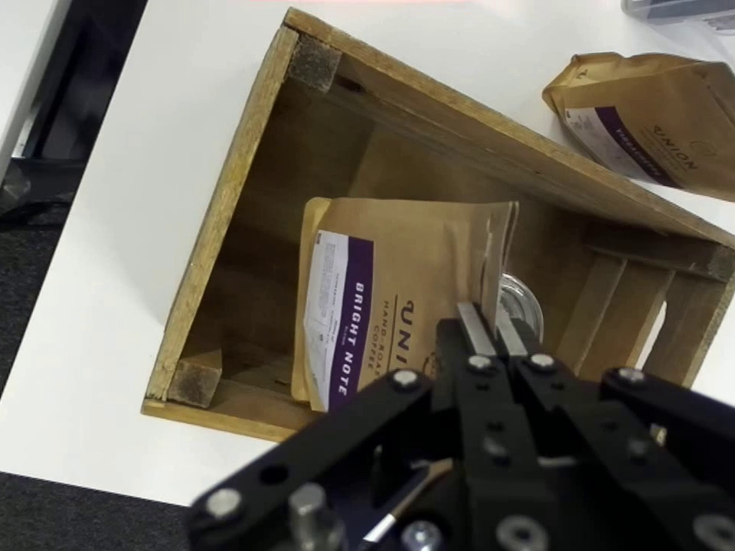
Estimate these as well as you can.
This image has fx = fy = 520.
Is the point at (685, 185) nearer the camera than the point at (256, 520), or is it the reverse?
The point at (256, 520).

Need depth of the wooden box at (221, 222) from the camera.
10.4 inches.

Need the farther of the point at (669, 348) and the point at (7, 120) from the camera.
The point at (669, 348).

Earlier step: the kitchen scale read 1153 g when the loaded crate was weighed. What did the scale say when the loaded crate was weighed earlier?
The scale read 1153 g for the loaded crate.

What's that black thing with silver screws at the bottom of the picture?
It's the gripper that the camera is mounted with.

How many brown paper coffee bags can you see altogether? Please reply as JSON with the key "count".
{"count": 2}

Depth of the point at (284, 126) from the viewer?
15.6 inches.

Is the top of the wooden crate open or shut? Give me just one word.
Open

